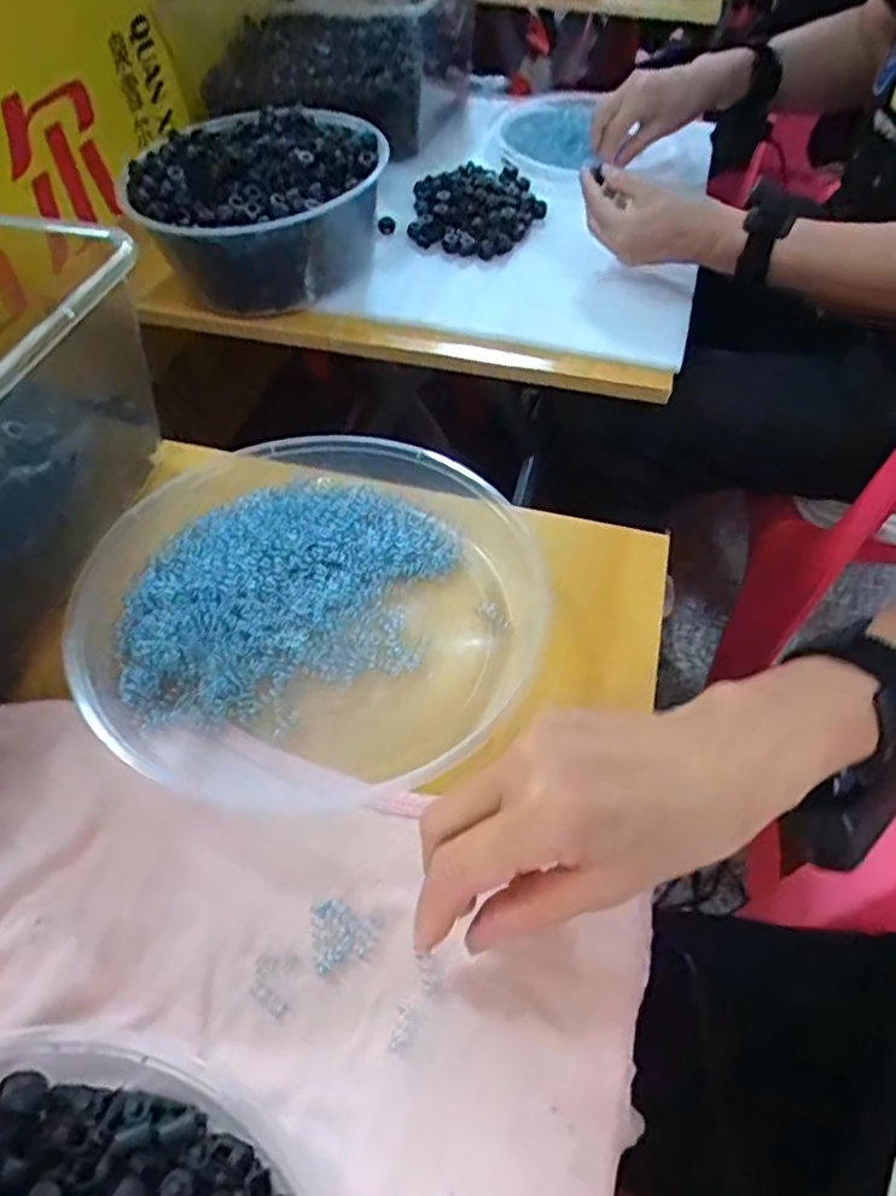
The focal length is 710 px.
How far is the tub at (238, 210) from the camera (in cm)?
66.0
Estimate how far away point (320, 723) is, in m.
0.368
